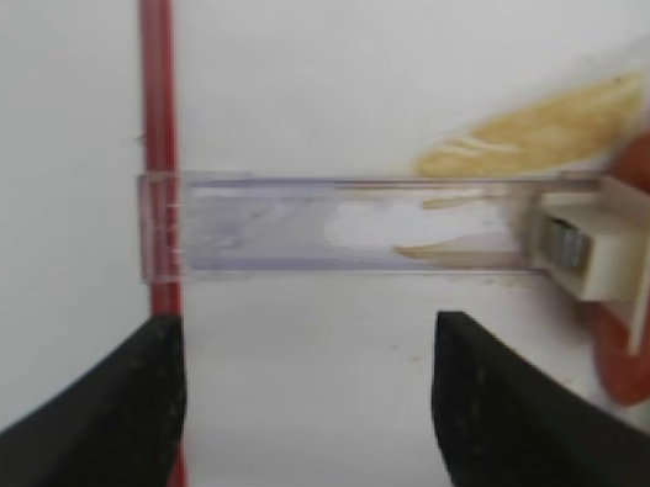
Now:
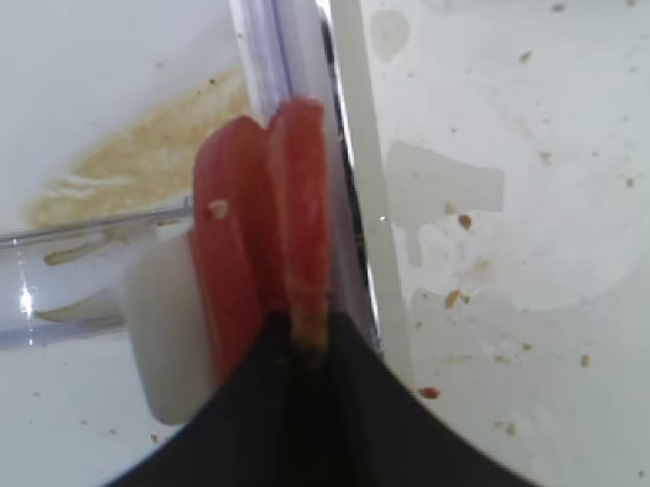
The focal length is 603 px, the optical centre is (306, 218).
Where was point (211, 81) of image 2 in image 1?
[616, 80]
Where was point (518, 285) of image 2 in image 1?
out of view
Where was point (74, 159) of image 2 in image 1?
[475, 123]
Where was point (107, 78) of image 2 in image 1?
[531, 60]
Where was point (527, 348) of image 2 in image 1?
out of view
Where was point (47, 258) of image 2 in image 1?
[424, 203]
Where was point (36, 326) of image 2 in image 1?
[387, 258]
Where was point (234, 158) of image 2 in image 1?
out of view
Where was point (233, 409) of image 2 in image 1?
on the gripper
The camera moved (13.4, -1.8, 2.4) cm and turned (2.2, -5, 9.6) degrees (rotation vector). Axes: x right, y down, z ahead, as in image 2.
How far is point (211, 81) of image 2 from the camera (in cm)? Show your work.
Same point in image 1: (616, 80)
Lens distortion: small
Without the rotation = (616, 80) rotated by (-2.2, 5, -9.6) degrees = (655, 42)
Shift in x = 655 - 211 = 444 px
Pixels from centre = 655 - 306 = 349 px
Depth = (focal length · move right - pixels from centre · move ahead) / shift = (603 · 13.4 - 349 · 2.4) / 444 = (8080.2 - 837.6) / 444 = 7242.6 / 444 = 16.3 cm
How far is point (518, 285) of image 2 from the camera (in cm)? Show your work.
Same point in image 1: out of view, so can't triangulate
Depth by eye ≈ 17.5 cm
